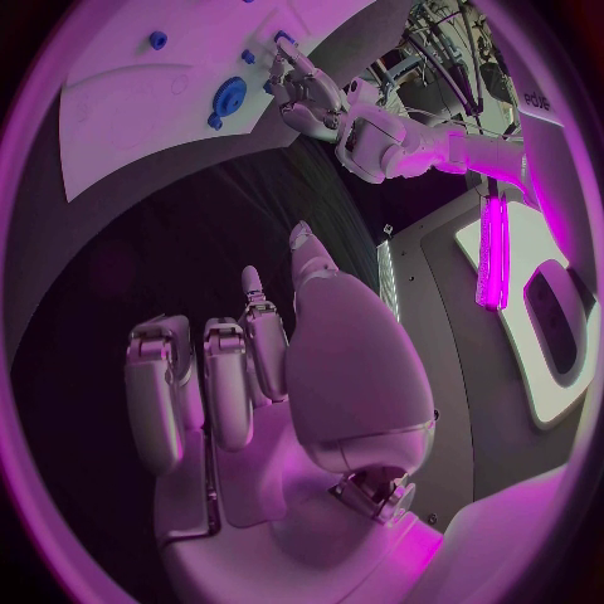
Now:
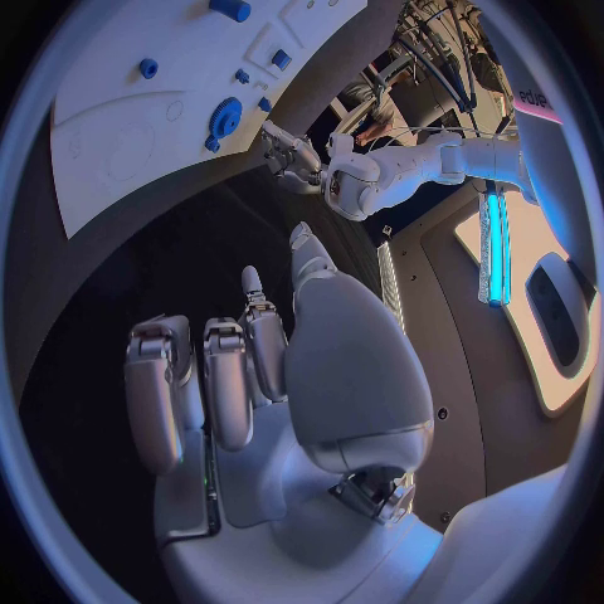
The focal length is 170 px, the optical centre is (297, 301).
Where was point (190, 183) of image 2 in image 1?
[191, 159]
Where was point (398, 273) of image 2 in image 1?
[397, 274]
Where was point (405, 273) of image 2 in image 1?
[404, 274]
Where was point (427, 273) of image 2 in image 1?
[425, 275]
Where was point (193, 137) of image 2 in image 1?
[196, 113]
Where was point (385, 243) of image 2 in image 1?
[385, 242]
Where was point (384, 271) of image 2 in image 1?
[383, 270]
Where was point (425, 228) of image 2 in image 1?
[426, 230]
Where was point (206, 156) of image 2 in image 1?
[209, 134]
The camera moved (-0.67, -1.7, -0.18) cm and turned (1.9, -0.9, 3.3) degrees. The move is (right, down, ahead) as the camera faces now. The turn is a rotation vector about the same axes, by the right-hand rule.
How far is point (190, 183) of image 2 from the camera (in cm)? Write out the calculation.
In image 1: (191, 159)
Lens distortion: too large to triangulate
Depth by eye ≈ 27.3 cm
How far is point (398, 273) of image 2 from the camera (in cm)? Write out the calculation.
In image 1: (397, 274)
Lens distortion: too large to triangulate
Depth by eye ≈ 215.2 cm
